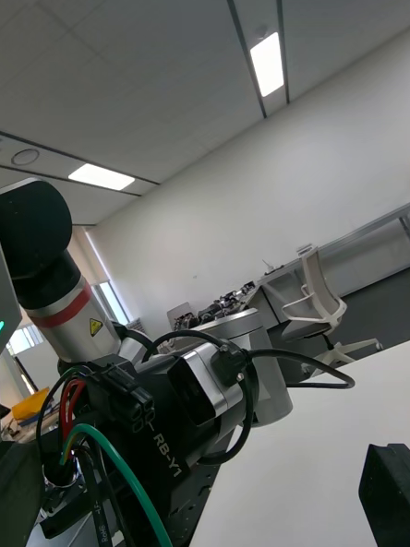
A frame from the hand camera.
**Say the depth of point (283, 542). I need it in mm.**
Point (283, 542) appears at a camera distance of 546 millimeters.

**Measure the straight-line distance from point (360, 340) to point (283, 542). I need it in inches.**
The 3D distance between point (360, 340) and point (283, 542) comes to 119 inches.

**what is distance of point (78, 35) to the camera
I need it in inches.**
Point (78, 35) appears at a camera distance of 87 inches.

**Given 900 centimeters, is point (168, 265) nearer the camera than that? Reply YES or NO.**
YES

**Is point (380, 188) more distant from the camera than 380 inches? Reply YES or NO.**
NO

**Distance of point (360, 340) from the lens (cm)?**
The camera sees point (360, 340) at a depth of 328 centimeters.

